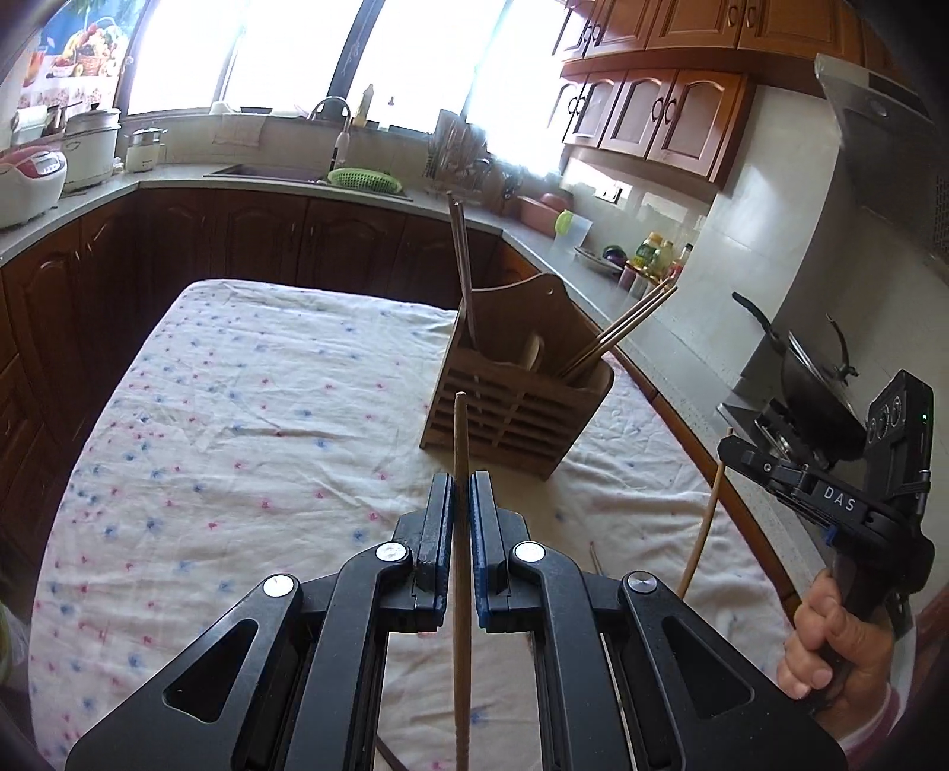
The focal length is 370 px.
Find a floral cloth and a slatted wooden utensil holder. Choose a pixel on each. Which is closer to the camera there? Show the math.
Floral cloth: pixel (255, 445), depth ≈ 28.7 cm
Slatted wooden utensil holder: pixel (525, 419), depth ≈ 32.9 cm
Compare the depths: 28.7 < 32.9
Closer to the camera: floral cloth
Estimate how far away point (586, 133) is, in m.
1.193
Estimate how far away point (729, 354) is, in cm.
73.6
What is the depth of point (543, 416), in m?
0.329
